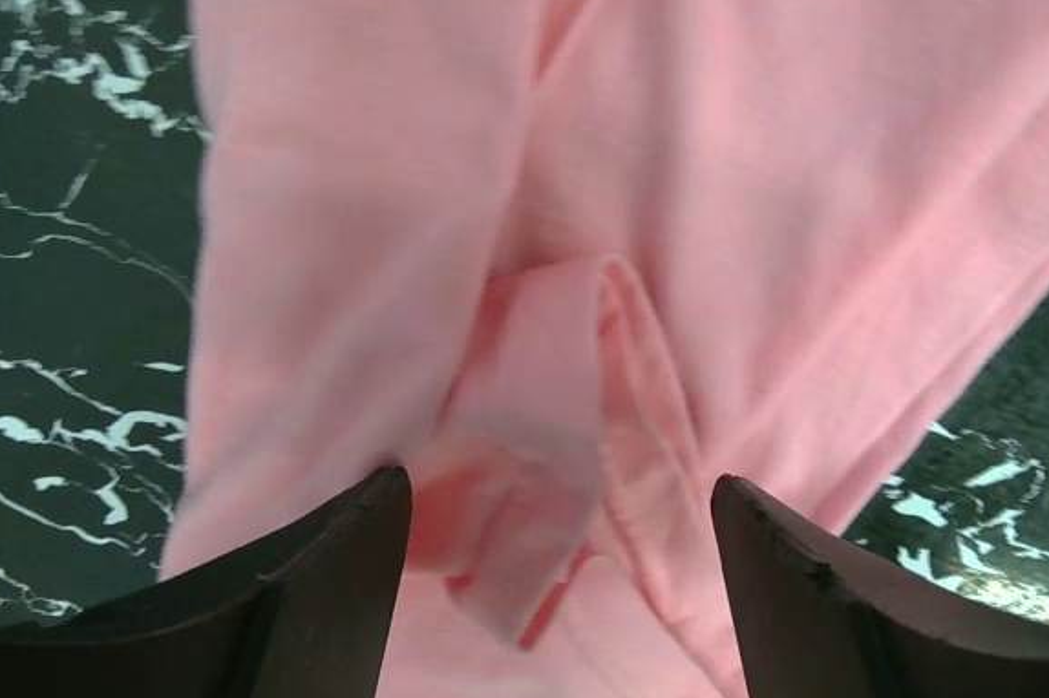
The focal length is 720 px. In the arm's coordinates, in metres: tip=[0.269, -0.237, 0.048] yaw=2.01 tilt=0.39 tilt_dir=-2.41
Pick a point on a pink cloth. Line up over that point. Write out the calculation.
Pink cloth: at (582, 236)
Where the gripper would land: (561, 491)
Error right in the image ≈ -0.001 m
Error up in the image ≈ 0.045 m
Image right, in the arm's axes = (cos(yaw), sin(yaw)) = (cos(2.01), sin(2.01)) = (-0.425, 0.905)
Image up, in the arm's axes = (-sin(yaw), cos(yaw)) = (-0.905, -0.425)
Move = error right × image right + error up × image up = -0.001 × (-0.425, 0.905) + 0.045 × (-0.905, -0.425) = (-0.040, -0.020) m
New position = tip + move = (0.269, -0.237) + (-0.040, -0.020) = (0.229, -0.257) m
Distance to move = √((-0.040)² + (-0.020)²) = 0.045 m
Lined up to begin with (within 0.02 m)? 0.045 ≥ 0.02, so no
